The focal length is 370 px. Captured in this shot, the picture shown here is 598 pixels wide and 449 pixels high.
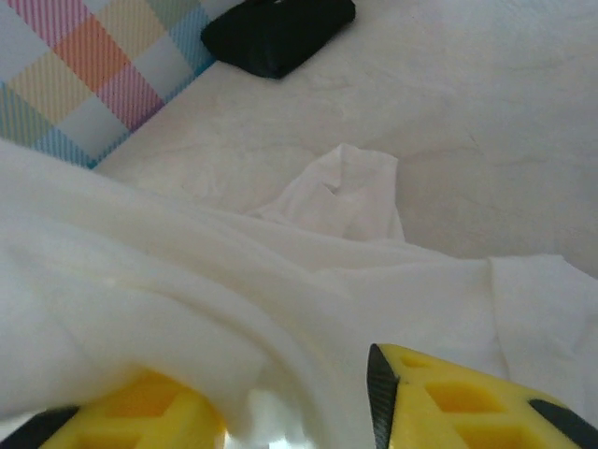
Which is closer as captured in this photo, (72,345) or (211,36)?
(72,345)

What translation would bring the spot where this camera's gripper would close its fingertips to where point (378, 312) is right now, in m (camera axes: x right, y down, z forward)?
(0.060, 0.028, 0.174)

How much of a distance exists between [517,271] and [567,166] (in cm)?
12.4

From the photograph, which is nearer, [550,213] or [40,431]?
[40,431]

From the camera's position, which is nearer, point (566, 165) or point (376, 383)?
point (376, 383)

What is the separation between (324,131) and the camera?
45.7cm

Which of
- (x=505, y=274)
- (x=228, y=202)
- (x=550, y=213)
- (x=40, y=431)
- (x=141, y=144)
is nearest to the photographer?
(x=40, y=431)

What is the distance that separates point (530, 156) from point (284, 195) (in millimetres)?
238

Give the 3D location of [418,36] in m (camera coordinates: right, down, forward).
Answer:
(0.167, -0.257, 0.493)

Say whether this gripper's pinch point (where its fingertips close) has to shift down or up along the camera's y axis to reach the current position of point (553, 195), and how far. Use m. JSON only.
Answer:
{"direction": "up", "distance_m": 0.060}

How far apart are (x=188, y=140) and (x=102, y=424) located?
0.553 m

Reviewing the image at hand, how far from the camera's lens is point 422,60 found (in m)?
0.460

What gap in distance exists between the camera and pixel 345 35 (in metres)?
0.564

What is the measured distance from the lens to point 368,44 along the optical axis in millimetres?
525

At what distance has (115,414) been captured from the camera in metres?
0.062

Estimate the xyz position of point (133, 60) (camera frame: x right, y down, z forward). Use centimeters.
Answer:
(-29.1, -29.8, 65.6)

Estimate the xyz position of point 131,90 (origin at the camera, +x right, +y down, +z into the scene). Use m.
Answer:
(-0.304, -0.252, 0.678)

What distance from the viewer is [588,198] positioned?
0.946 feet

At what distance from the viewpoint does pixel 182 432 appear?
5.9 centimetres

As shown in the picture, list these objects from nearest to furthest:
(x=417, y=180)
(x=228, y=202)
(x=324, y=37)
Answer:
1. (x=417, y=180)
2. (x=228, y=202)
3. (x=324, y=37)

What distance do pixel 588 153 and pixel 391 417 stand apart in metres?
0.343

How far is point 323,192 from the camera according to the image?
13.50 inches

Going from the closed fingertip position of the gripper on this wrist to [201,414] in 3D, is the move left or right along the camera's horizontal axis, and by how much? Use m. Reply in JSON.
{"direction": "left", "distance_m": 0.019}

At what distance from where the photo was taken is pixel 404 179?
369 mm

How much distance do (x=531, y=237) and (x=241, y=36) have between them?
0.536m

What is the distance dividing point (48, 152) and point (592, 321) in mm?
765

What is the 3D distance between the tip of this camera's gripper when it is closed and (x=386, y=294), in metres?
0.193
